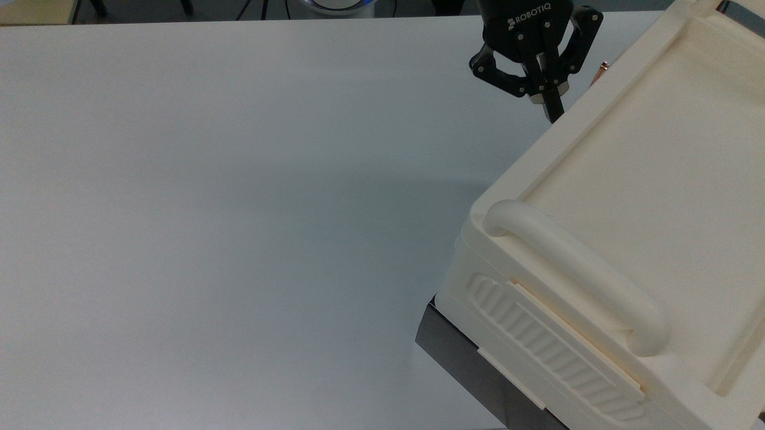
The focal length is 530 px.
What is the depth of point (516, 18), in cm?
48.5
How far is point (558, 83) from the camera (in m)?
0.517
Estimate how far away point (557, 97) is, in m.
0.526
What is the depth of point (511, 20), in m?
0.486
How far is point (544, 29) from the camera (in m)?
0.483
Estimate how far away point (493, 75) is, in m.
0.512
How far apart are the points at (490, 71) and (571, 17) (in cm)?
8.8
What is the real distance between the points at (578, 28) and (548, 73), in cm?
4.7
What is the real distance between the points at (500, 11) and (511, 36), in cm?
3.6
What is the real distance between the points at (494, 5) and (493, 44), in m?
0.041
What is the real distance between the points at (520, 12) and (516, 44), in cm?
3.5
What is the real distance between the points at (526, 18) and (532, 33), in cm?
1.5
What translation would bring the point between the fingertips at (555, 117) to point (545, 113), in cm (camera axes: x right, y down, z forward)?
-1.3, -0.2, -1.0
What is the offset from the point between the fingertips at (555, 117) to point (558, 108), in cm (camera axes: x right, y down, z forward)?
-0.3, -0.6, -1.7
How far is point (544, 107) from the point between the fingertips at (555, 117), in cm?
2.2
